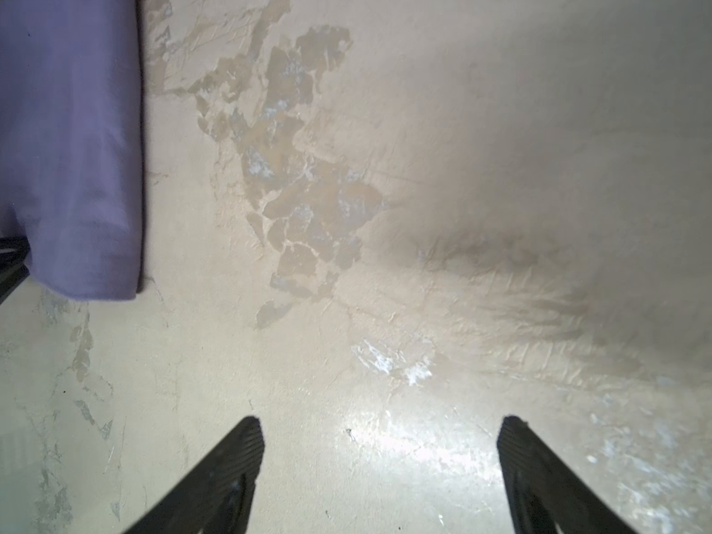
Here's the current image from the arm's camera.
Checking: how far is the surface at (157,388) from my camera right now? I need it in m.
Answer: 0.269
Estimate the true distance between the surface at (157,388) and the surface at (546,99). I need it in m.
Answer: 0.327
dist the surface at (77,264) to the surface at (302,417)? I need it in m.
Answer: 0.224
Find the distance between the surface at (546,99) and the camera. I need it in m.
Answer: 0.121
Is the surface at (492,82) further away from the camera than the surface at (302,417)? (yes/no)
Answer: no
